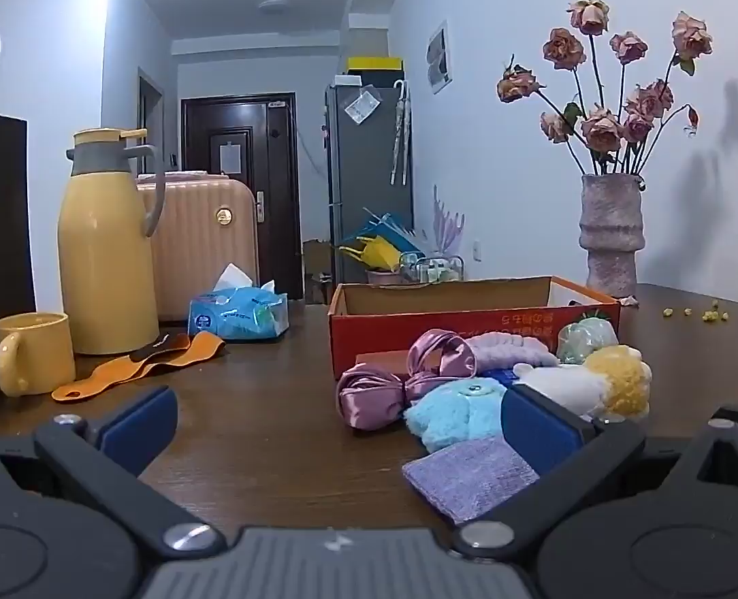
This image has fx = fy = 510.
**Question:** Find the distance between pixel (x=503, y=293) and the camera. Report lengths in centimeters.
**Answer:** 75.4 centimeters.

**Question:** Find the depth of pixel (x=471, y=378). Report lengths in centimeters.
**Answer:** 42.4 centimeters.

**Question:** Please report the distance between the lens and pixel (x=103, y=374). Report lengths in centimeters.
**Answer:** 53.2 centimeters.

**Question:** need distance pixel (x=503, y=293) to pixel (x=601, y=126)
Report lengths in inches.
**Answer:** 12.8 inches.

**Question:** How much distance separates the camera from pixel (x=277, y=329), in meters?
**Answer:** 0.704 meters.

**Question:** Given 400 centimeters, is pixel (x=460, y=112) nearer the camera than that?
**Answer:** Yes.

